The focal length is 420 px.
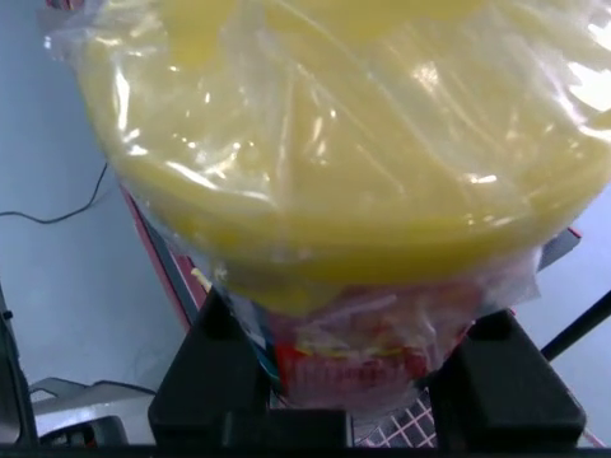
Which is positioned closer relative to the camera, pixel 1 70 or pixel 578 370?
pixel 578 370

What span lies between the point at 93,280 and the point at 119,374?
0.300m

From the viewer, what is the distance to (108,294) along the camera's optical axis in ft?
3.814

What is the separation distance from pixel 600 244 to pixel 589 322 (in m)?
0.972

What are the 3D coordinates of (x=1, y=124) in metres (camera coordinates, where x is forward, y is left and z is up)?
(1.573, 1.155, 0.401)

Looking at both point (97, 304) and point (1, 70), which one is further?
point (1, 70)

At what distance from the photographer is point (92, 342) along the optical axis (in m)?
1.084

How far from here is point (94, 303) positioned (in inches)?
45.19

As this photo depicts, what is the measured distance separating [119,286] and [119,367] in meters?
0.232

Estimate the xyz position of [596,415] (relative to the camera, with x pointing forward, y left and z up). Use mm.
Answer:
(1087, -771, -495)

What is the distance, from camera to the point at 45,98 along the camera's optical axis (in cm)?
166.1

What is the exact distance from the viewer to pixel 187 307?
660 millimetres

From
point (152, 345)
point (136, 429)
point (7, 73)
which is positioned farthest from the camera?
point (7, 73)

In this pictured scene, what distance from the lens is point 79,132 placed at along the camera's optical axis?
154.8cm

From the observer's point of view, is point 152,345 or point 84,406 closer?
point 84,406

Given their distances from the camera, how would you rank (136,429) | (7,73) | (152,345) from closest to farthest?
1. (136,429)
2. (152,345)
3. (7,73)

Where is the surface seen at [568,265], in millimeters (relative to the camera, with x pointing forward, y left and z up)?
(1334, -854, -118)

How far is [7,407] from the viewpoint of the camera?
416mm

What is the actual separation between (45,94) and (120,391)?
139.1 cm

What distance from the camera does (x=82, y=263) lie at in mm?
1221

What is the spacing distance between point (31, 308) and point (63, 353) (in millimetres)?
181

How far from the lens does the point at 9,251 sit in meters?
1.251

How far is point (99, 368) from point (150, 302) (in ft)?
0.667
